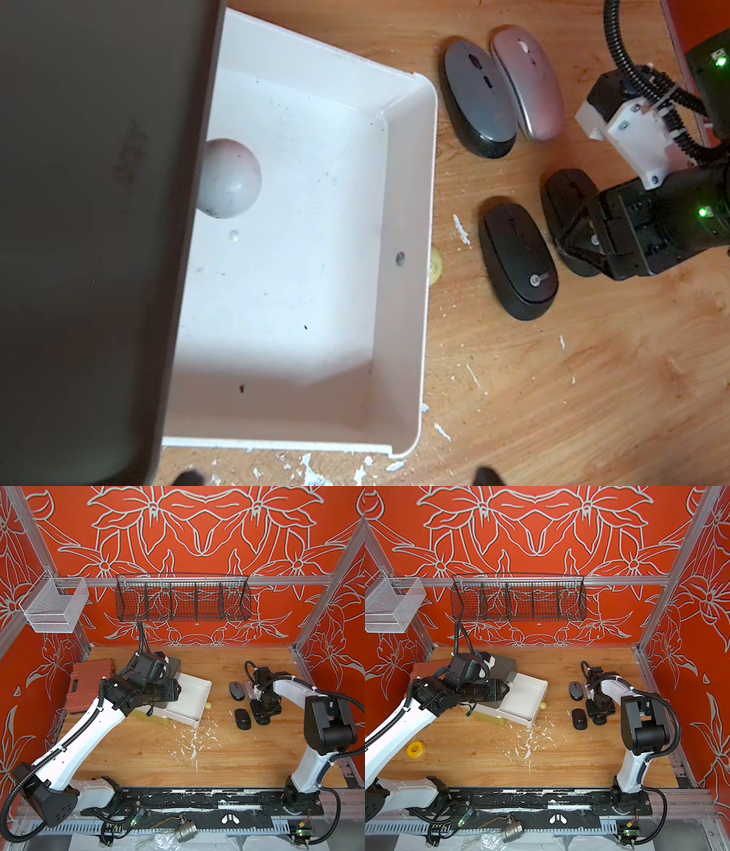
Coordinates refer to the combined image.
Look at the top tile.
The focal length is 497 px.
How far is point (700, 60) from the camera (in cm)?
31.7
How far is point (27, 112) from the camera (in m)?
0.14
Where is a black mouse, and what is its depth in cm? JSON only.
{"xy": [517, 260], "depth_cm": 43.2}
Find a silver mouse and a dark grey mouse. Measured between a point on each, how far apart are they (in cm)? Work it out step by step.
Silver mouse: pixel (526, 93), depth: about 48.0 cm
Dark grey mouse: pixel (477, 108), depth: about 44.7 cm
Offset across the image: about 6.1 cm
Depth offset = 48.0 - 44.7 = 3.3 cm
Distance = sqrt(offset across the image^2 + depth offset^2) = sqrt(6.1^2 + 3.3^2) = 6.9 cm
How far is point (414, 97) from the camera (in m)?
0.31
